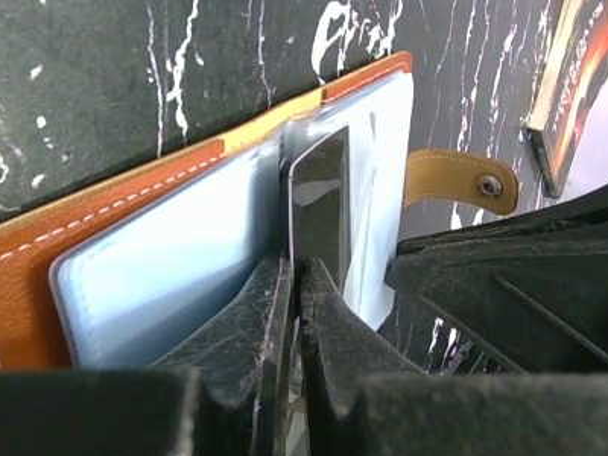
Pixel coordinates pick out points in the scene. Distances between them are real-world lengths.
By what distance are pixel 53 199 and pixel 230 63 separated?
1.92 inches

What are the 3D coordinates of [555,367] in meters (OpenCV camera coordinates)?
(0.084, 0.047, 0.202)

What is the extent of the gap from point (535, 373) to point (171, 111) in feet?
0.51

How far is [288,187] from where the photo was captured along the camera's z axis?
5.53 inches

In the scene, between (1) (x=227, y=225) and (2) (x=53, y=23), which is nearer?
(2) (x=53, y=23)

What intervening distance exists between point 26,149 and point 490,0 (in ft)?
0.79

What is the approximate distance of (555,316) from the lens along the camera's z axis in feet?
0.64

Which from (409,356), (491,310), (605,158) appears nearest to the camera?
(491,310)

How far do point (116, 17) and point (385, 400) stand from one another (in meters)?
0.09

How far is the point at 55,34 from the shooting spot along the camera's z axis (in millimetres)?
88

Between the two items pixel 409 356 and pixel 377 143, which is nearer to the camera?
pixel 377 143

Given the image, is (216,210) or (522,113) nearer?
(216,210)

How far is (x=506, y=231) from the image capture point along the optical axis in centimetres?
20.7

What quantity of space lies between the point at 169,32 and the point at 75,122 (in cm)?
2.6

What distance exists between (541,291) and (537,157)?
0.32 metres

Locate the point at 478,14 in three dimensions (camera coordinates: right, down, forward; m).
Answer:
(0.078, -0.096, 0.262)

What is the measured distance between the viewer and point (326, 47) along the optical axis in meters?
0.16

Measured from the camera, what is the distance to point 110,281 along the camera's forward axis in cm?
10.0

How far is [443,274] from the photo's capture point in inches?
8.14

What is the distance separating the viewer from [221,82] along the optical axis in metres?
0.12

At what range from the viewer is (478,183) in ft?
0.72

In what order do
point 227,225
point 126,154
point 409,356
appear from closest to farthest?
point 126,154 < point 227,225 < point 409,356

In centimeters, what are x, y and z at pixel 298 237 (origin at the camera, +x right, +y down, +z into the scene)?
(-0.1, 0.2, 14.8)
